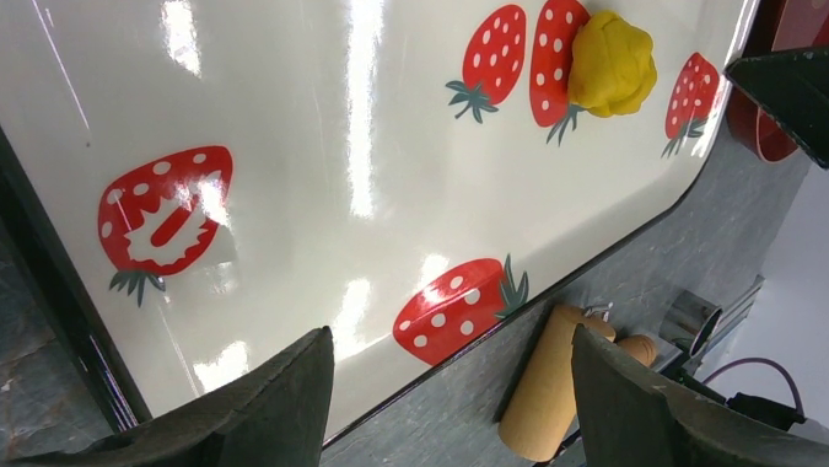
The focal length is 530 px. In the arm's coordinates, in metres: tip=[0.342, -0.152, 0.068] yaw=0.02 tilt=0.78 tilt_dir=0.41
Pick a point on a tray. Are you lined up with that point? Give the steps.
Tray: pixel (288, 219)
Spot straight below the gripper: (340, 252)
Error right in the picture ≈ -0.017 m
Error up in the picture ≈ 0.019 m
Picture right, in the arm's axes = (cos(yaw), sin(yaw)) = (cos(0.02), sin(0.02)) = (1.000, 0.020)
Picture up, in the arm's axes = (-sin(yaw), cos(yaw)) = (-0.020, 1.000)
Move = error right × picture right + error up × picture up = -0.017 × (1.000, 0.020) + 0.019 × (-0.020, 1.000) = (-0.017, 0.019) m
New position = tip + move = (0.342, -0.152) + (-0.017, 0.019) = (0.325, -0.133) m
Length of the move = √((-0.017)² + 0.019²) = 0.025 m
Lined up (within 0.02 m)? 0.025 ≥ 0.02, so no
